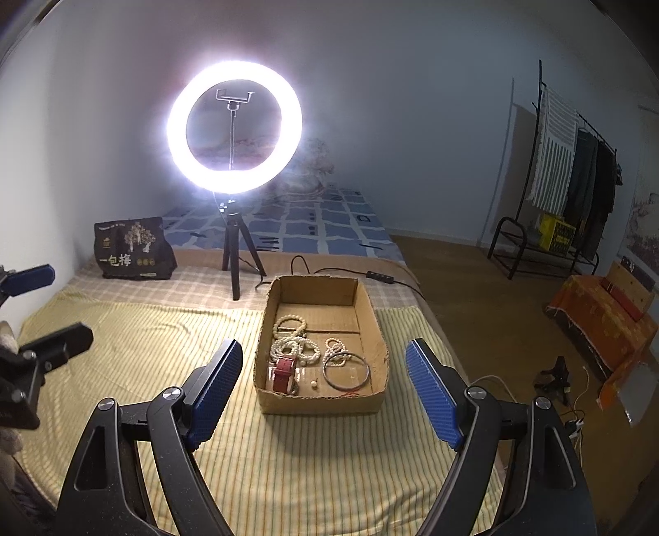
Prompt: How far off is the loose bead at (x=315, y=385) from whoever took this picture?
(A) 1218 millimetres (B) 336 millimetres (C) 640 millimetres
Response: (B)

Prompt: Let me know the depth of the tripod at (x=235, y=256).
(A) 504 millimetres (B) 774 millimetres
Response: (A)

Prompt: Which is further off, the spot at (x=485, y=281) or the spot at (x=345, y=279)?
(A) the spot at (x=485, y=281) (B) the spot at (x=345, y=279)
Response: (A)

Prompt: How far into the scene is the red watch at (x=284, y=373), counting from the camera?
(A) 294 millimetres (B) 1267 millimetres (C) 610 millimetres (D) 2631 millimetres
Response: (A)

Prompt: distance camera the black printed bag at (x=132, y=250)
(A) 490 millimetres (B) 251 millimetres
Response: (A)

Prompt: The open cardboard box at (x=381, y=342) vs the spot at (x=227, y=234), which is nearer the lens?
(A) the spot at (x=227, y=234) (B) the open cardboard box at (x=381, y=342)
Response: (B)

